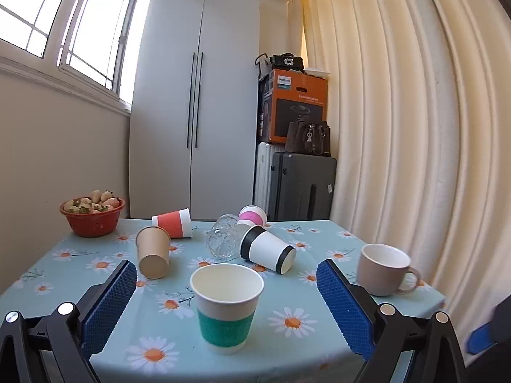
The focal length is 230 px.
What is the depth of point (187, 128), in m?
1.644
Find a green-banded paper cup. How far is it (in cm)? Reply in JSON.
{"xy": [227, 290], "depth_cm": 21.1}
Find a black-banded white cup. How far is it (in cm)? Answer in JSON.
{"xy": [262, 248], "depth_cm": 40.2}
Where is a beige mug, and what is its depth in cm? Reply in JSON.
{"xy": [382, 265], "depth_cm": 27.9}
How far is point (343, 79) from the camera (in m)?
1.155
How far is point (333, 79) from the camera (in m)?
1.311
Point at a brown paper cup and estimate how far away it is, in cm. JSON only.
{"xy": [153, 241], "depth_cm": 37.6}
